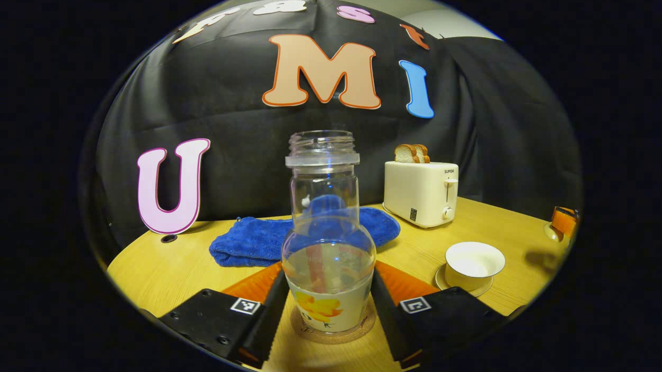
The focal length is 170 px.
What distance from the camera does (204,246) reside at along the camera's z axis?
0.255m

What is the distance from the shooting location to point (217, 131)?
1.154ft

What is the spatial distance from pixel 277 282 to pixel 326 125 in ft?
1.401

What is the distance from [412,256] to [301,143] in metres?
0.255

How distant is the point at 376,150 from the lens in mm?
485

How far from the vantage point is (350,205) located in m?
0.089

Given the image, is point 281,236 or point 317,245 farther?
point 281,236

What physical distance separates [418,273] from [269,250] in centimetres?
21.9

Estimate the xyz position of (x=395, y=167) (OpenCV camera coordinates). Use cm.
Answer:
(16.2, -5.3, 40.5)

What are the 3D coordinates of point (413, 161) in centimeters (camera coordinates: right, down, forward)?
(19.3, -6.5, 36.1)

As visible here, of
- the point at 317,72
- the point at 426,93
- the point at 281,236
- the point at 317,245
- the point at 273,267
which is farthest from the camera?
the point at 426,93

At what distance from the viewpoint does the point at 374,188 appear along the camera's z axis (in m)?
0.505

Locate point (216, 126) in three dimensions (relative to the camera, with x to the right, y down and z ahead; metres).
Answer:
(-0.301, -0.181, 0.347)

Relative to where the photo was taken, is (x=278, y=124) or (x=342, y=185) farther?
(x=278, y=124)

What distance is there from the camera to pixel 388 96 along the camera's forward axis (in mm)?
462

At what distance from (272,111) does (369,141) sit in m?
0.288

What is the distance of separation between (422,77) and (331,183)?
2.446 feet

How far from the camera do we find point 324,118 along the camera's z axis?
1.394 ft

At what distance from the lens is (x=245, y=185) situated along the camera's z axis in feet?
1.341

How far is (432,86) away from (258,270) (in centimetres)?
86.9

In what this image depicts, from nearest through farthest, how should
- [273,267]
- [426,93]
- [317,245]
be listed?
[317,245], [273,267], [426,93]

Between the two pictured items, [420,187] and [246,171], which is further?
[246,171]

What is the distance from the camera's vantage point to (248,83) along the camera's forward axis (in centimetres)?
33.4
